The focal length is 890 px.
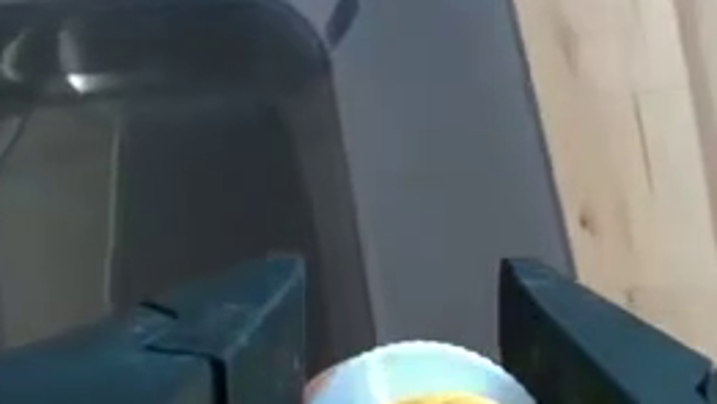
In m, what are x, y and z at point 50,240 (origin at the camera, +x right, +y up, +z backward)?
(-0.065, -0.008, -0.186)

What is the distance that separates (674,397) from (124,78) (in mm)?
153

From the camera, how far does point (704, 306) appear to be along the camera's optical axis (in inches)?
8.62

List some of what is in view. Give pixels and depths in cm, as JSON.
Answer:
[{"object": "grey bin", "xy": [39, 166], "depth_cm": 18.9}]

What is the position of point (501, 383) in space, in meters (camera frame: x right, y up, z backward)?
(0.013, -0.017, -0.086)

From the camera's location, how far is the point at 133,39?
0.194 m

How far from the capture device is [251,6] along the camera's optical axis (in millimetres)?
197

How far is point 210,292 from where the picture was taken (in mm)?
92

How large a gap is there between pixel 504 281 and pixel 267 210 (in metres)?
0.102

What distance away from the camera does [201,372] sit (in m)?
0.069

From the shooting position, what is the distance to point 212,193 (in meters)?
0.195

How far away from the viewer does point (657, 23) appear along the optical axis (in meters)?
0.236

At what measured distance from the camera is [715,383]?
74mm

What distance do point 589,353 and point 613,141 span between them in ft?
0.506
